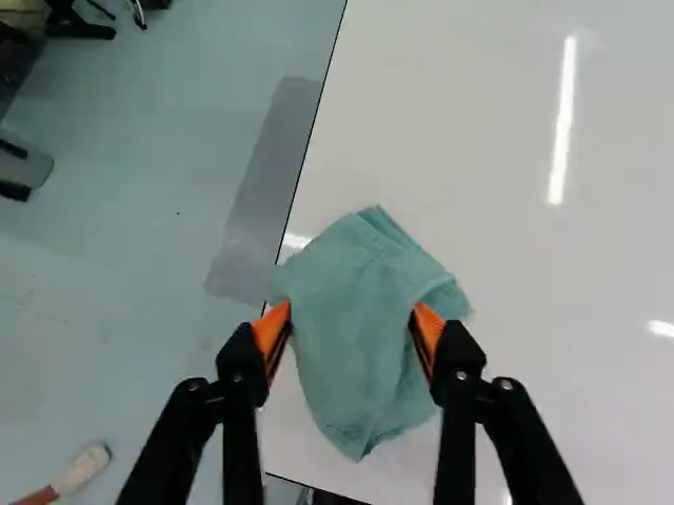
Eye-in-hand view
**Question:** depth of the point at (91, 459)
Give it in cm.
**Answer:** 97.6 centimeters.

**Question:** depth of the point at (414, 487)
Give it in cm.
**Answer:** 24.1 centimeters.

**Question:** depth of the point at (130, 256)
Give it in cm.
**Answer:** 117.5 centimeters.

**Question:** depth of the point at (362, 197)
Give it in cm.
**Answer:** 30.0 centimeters.

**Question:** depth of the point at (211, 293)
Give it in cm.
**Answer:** 110.1 centimeters.

